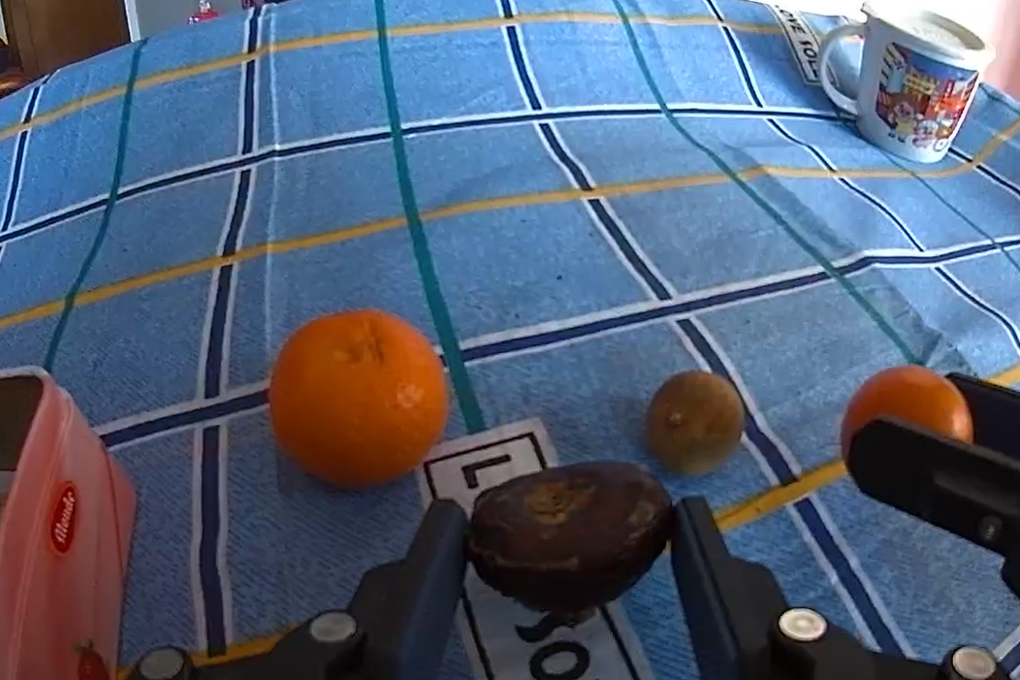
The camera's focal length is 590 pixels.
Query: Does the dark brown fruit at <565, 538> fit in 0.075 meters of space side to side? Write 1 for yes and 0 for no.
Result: 1
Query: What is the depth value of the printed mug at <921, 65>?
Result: I'd say 0.29 meters.
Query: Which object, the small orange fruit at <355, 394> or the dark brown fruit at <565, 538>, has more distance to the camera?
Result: The small orange fruit is farther.
